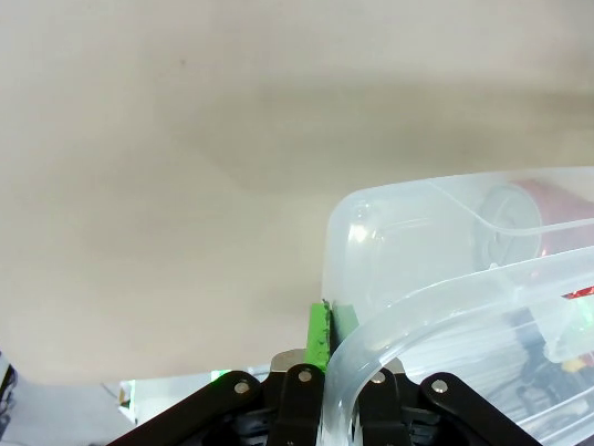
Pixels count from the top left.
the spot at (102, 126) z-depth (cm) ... 28.5
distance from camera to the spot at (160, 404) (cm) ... 53.3
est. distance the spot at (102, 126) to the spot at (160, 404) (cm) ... 42.8
